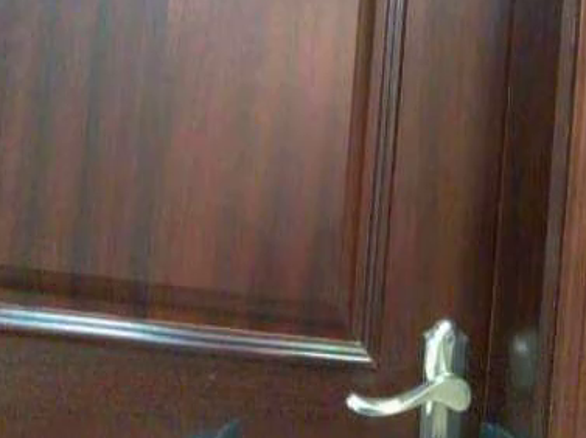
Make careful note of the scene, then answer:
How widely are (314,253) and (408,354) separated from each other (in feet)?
0.389

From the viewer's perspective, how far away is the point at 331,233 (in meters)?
0.491

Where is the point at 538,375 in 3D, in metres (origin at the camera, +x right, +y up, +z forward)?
(0.205, -0.097, 0.400)

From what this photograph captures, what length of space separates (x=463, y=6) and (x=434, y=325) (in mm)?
239

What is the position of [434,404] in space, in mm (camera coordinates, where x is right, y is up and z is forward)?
(135, -132, 464)

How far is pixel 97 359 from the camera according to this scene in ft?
1.563

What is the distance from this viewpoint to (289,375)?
481 millimetres

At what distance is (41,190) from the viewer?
0.485 metres

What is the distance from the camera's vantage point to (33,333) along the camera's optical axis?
476 mm

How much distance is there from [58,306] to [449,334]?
368 millimetres

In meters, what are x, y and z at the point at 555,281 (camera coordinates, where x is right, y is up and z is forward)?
(0.215, -0.038, 0.395)

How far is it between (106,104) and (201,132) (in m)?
0.087

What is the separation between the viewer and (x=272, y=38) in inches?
19.58

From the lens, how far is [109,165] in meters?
0.488

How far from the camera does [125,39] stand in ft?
1.617

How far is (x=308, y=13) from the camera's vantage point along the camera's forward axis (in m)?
0.499

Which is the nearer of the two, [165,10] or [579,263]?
[579,263]

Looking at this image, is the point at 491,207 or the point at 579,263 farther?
the point at 491,207

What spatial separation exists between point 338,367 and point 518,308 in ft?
0.565

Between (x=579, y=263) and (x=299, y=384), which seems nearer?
(x=579, y=263)

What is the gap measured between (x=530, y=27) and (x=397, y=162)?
15.4cm
